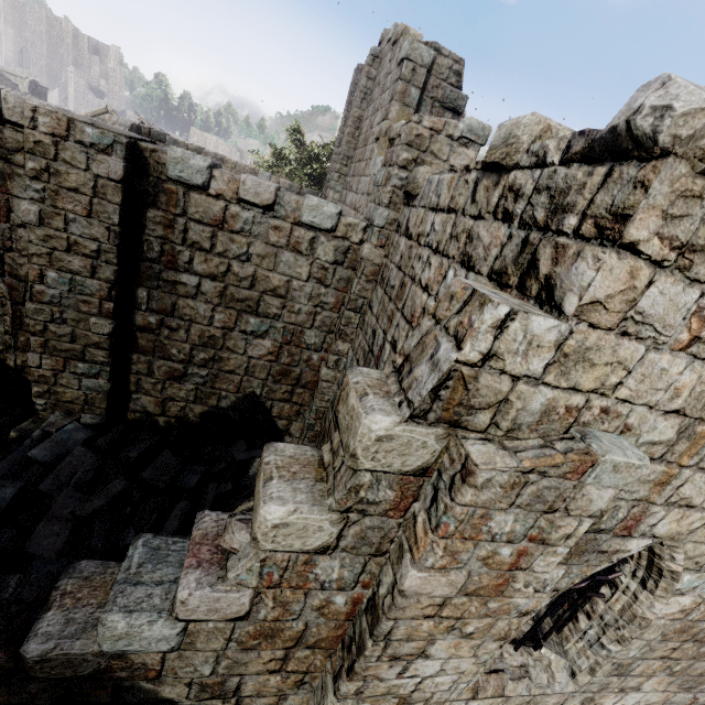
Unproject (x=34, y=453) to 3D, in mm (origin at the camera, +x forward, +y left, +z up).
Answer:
(5859, 5283, -1675)

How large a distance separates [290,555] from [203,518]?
1.09 metres

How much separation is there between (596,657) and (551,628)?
2.10ft

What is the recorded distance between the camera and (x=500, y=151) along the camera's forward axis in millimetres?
3314

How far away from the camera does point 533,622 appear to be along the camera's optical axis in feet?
18.2

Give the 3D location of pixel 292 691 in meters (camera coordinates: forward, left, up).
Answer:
(3.85, 0.66, -3.70)

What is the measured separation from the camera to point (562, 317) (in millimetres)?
2287

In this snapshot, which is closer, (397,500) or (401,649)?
(397,500)

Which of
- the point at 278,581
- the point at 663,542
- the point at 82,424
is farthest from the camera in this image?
the point at 82,424

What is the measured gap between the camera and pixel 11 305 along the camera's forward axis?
630 cm

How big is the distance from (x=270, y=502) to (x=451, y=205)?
150 inches

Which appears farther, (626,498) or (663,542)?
(663,542)

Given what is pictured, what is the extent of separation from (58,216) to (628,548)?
8.78 m

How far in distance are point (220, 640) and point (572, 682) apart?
5449 millimetres

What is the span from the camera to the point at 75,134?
5.11 metres

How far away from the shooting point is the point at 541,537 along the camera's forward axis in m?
2.71

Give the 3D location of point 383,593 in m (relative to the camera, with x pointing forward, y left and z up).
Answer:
(2.96, -0.26, -2.02)

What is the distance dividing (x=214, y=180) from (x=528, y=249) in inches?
209

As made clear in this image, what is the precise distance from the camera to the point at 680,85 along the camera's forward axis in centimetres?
192

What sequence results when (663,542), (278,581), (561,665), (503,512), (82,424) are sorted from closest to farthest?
(503,512), (278,581), (663,542), (561,665), (82,424)

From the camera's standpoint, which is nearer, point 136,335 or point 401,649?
point 401,649

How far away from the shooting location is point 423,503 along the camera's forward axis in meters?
2.71

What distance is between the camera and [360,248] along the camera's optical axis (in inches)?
267
